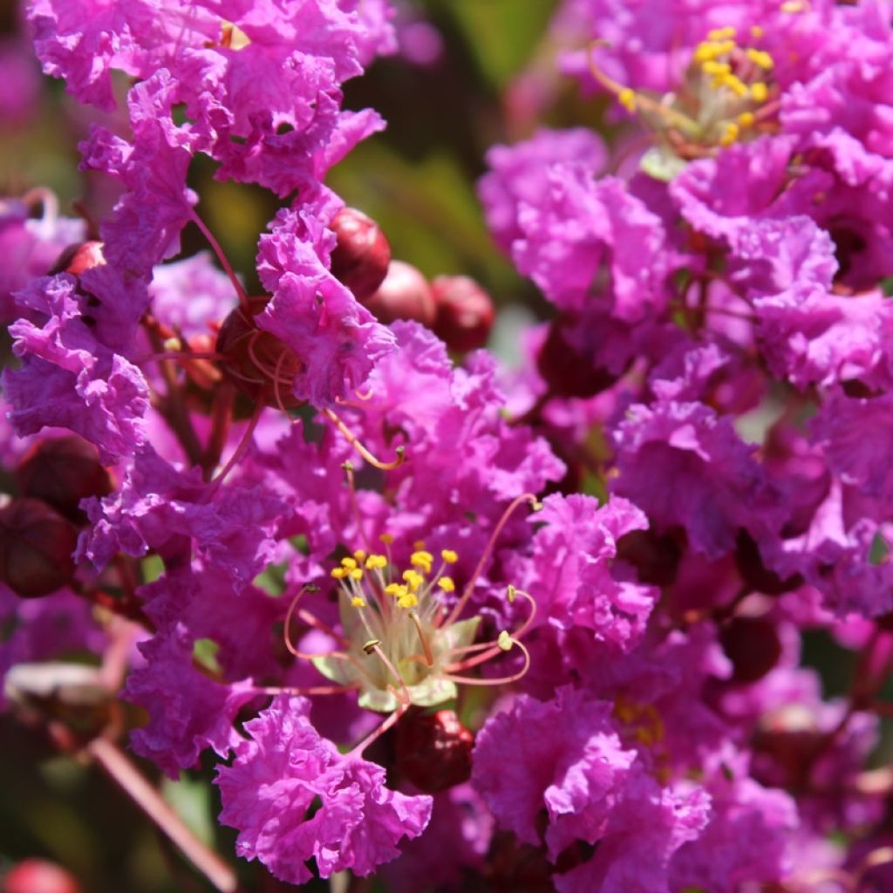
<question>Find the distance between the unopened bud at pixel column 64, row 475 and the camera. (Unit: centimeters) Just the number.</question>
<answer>18.4</answer>
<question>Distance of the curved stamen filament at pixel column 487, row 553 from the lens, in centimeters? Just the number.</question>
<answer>17.5</answer>
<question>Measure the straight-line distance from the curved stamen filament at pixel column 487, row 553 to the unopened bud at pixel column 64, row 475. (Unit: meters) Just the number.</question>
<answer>0.035</answer>
